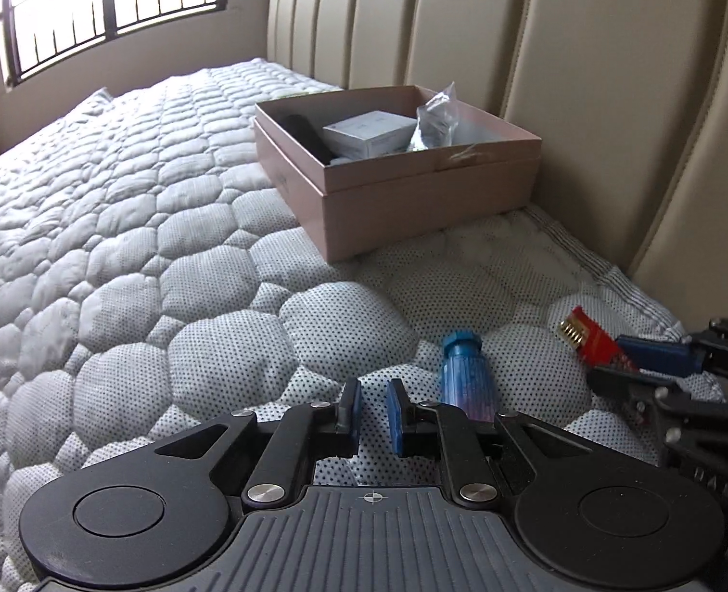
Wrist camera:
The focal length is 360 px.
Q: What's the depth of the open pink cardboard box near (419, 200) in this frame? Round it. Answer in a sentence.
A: From the lens, the open pink cardboard box near (419, 200) is about 0.24 m away.
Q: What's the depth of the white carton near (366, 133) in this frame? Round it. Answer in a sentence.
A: From the lens, the white carton near (366, 133) is about 0.29 m away.
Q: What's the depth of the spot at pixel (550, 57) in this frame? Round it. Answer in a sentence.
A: From the lens, the spot at pixel (550, 57) is about 0.23 m away.
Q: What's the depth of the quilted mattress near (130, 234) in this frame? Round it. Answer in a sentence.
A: From the lens, the quilted mattress near (130, 234) is about 0.27 m away.
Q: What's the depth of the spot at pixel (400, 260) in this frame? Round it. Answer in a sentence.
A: From the lens, the spot at pixel (400, 260) is about 0.25 m away.
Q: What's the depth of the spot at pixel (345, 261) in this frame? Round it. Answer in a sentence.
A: From the lens, the spot at pixel (345, 261) is about 0.24 m away.
